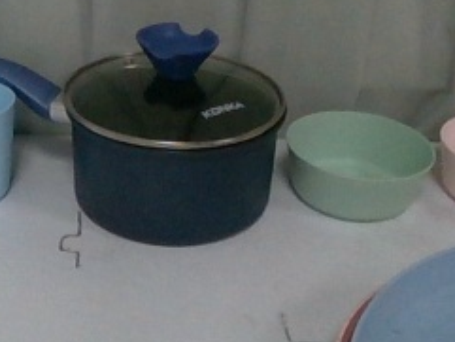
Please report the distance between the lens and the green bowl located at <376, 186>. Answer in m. It's about 0.569 m away.
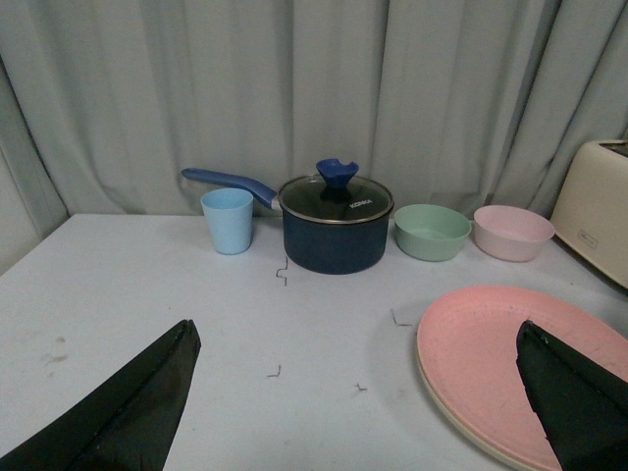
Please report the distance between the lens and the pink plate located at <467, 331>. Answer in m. It's about 0.448 m away.
